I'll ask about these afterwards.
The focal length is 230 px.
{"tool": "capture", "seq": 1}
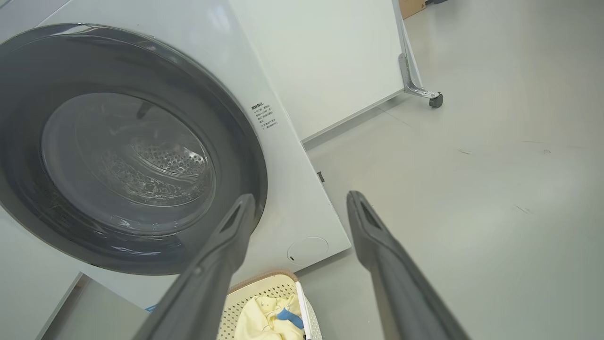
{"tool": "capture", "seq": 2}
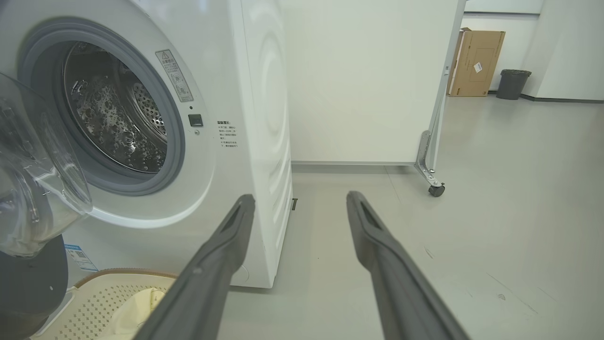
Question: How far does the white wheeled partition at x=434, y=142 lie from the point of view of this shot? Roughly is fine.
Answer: About 1.02 m

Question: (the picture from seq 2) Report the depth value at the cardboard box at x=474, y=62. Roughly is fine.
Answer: About 2.43 m

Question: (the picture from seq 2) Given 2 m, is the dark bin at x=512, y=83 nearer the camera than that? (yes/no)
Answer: No

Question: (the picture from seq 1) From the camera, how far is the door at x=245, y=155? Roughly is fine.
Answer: About 0.38 m

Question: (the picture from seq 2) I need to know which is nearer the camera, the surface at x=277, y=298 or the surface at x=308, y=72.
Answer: The surface at x=277, y=298

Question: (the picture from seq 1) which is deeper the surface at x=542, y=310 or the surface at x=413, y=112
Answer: The surface at x=413, y=112

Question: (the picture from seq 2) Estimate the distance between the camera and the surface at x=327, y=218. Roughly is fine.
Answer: About 0.84 m

